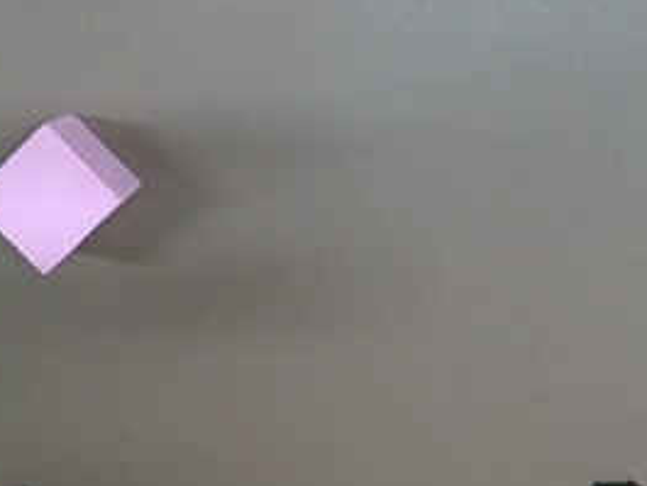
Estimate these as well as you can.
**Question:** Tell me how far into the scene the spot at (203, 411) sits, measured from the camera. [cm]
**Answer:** 61.7 centimeters.

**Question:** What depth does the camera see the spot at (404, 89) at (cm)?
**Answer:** 56.3 centimeters.

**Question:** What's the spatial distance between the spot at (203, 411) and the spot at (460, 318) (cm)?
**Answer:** 17.3 centimeters.

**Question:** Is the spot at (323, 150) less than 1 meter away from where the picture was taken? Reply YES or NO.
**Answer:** YES.

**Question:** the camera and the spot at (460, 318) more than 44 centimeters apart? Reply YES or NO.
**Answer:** YES.

